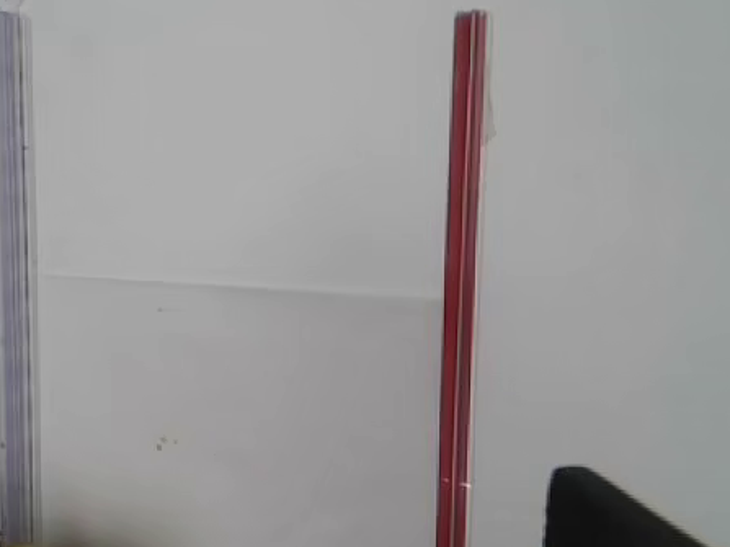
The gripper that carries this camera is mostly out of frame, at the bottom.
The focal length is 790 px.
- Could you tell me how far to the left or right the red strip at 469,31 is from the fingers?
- 6.8 cm right
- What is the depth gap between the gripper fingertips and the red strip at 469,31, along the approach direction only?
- About 18.7 cm
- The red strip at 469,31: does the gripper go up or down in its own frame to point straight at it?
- Up
